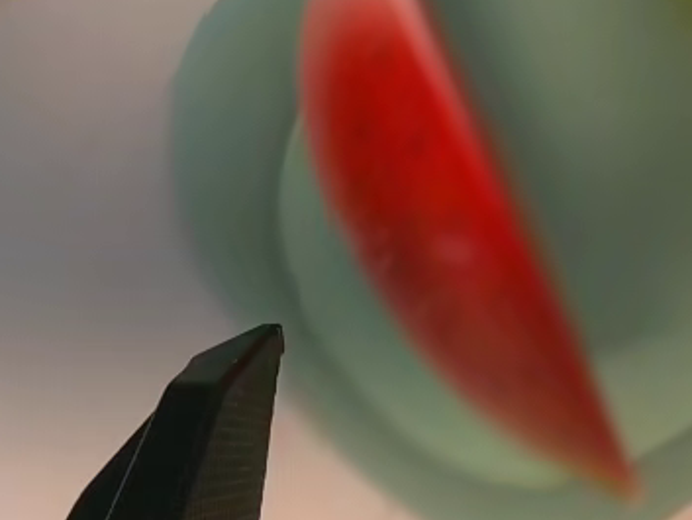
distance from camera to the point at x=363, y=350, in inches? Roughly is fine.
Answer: 8
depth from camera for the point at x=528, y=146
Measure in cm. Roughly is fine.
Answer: 20
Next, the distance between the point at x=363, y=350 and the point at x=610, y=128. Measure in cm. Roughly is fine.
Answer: 9
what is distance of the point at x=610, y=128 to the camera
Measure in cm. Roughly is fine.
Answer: 20
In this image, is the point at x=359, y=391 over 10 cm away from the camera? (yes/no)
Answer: Yes.
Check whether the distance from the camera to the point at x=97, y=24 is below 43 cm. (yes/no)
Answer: Yes.
